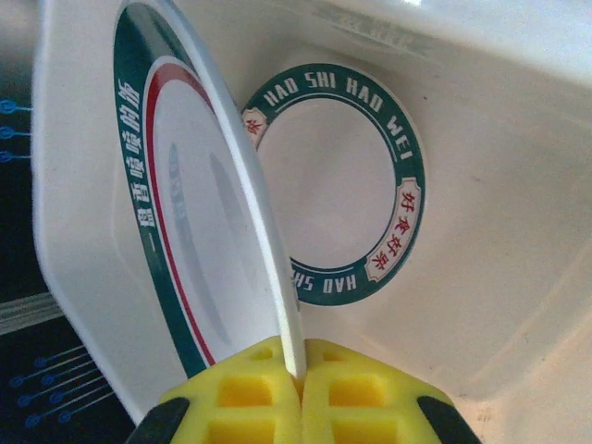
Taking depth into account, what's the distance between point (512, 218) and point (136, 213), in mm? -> Around 230 millimeters.
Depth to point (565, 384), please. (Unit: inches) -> Roughly 8.6 inches from the viewpoint.
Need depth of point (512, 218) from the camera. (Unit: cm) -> Roughly 22.5 centimeters from the viewpoint.
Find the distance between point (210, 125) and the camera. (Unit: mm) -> I'd estimate 133 millimeters.
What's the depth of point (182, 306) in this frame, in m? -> About 0.204 meters from the camera.
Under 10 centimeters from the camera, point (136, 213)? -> No
